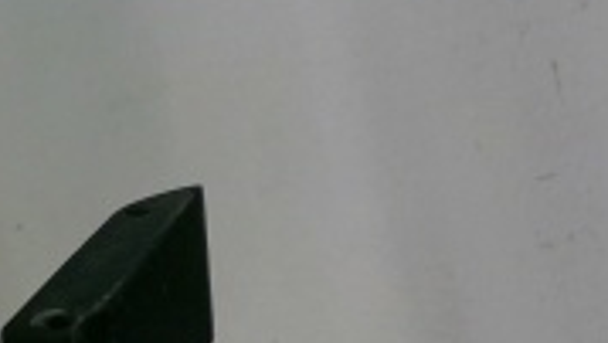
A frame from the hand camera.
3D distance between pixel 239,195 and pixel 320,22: 7.4 centimeters.
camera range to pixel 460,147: 28.8 centimeters.
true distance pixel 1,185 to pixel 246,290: 10.1 centimeters.
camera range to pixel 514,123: 28.8 centimeters.
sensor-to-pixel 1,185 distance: 29.5 centimeters.
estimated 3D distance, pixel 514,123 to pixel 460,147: 2.4 centimeters.
